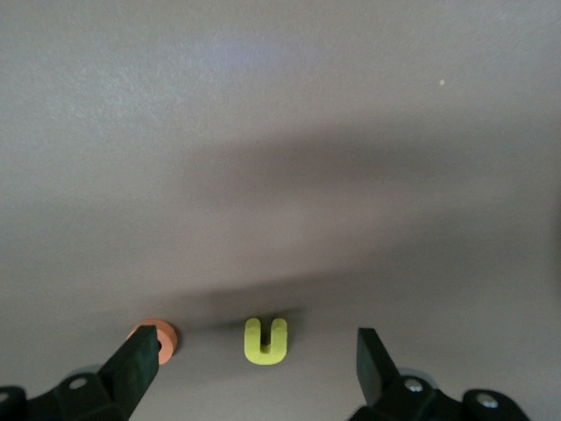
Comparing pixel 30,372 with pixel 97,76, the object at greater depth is pixel 30,372.
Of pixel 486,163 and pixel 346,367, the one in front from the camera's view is pixel 486,163.
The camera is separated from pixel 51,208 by 0.168 m.
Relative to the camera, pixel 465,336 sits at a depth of 0.194 m.
